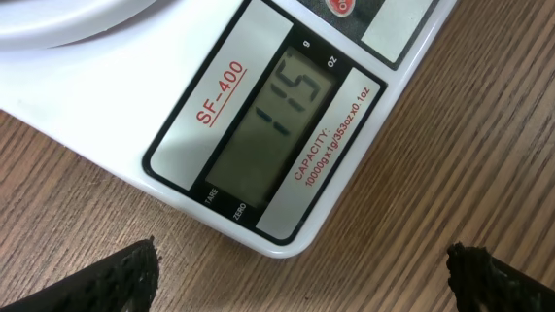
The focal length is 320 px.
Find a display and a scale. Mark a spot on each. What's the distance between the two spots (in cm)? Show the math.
Display: pixel (249, 165), depth ~ 10.4 cm
Scale: pixel (225, 98), depth ~ 10.1 cm
Offset in the image plane ~ 2.3 cm
Depth offset = 10.4 - 10.1 = 0.3 cm
Total distance = sqrt(offset in the image plane**2 + depth offset**2) = sqrt(2.3**2 + 0.3**2) = 2.3 cm
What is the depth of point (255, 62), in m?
0.10
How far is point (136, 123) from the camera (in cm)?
9.7
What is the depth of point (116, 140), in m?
0.10
